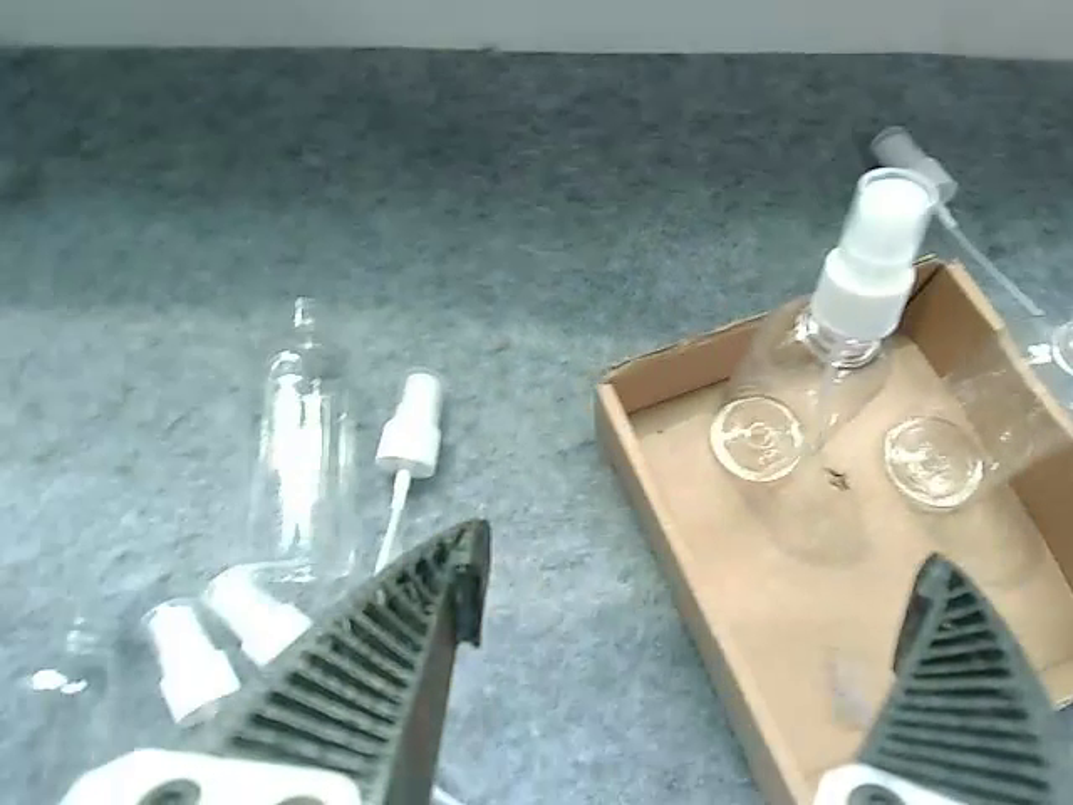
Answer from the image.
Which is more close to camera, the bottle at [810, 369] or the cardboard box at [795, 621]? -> The bottle
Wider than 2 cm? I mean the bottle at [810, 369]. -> Yes
